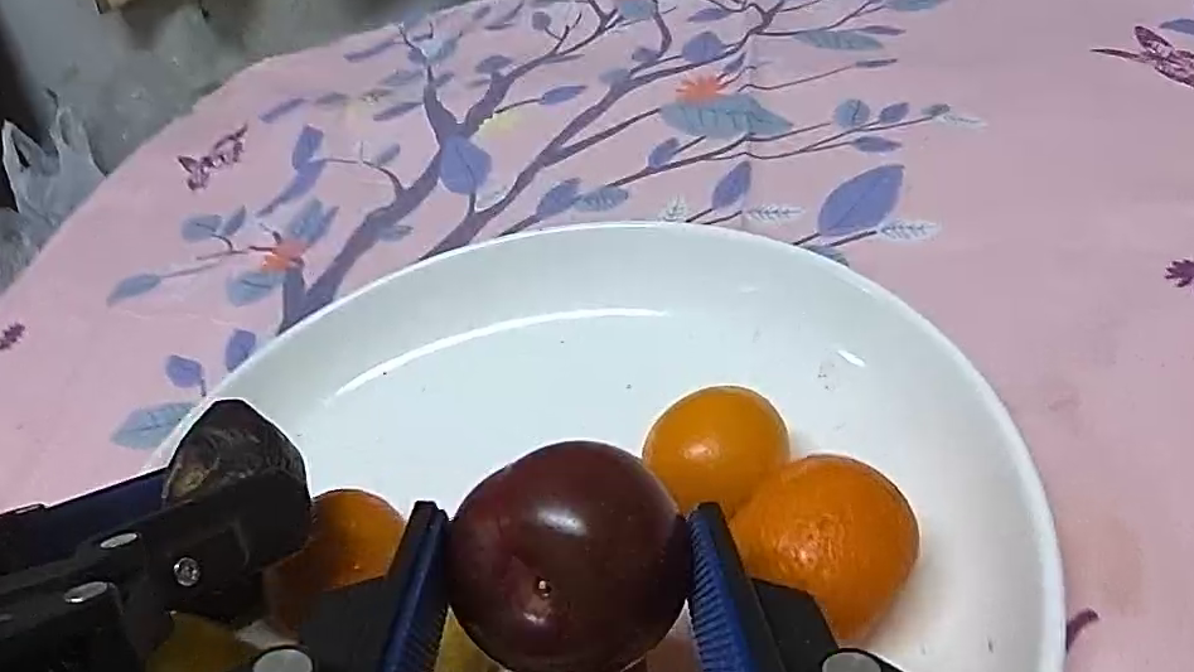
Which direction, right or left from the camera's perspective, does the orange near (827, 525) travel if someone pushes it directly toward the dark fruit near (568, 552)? left
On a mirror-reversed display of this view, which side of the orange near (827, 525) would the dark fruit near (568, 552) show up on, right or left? right
